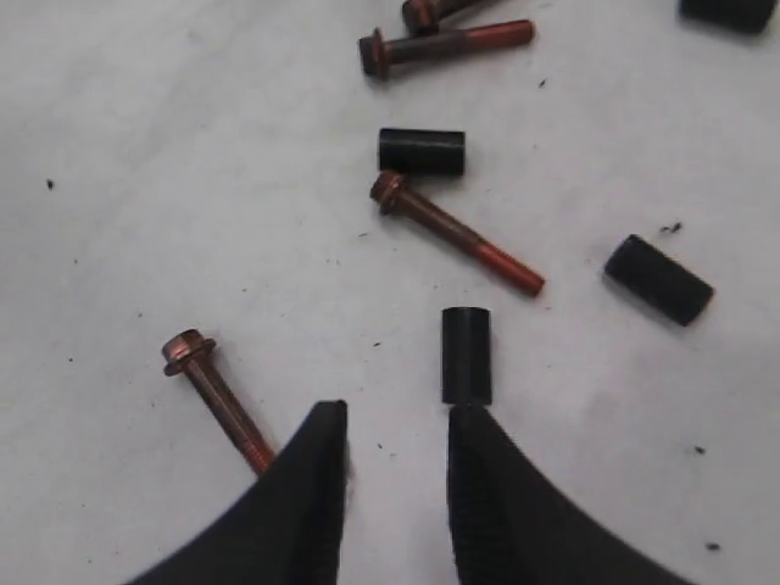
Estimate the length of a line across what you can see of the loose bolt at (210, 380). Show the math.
Real size ≈ 5.3 cm
Endpoints: (173, 338), (272, 449)
Size in the image = √((272 - 173)² + (449 - 338)²) = 149 px
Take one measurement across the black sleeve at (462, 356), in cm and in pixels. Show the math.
Real size ≈ 1.7 cm
Endpoints: (441, 356), (490, 356)
Size in the image = 490 - 441 = 49 px
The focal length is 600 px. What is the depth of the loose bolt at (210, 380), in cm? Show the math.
Distance = focal length × real size / size in the image = 600 × 5.3 / 149 = 21.3 cm
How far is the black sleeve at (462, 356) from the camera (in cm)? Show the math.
Distance = focal length × real size / size in the image = 600 × 1.7 / 49 = 20.8 cm
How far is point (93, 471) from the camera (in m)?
0.214
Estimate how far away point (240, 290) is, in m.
0.228
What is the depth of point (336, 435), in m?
0.097
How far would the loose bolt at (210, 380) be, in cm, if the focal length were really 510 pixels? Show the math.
Distance = focal length × real size / size in the image = 510 × 5.3 / 149 = 18.1 cm
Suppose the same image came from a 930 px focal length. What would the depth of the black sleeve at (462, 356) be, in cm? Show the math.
Distance = focal length × real size / size in the image = 930 × 1.7 / 49 = 32.3 cm
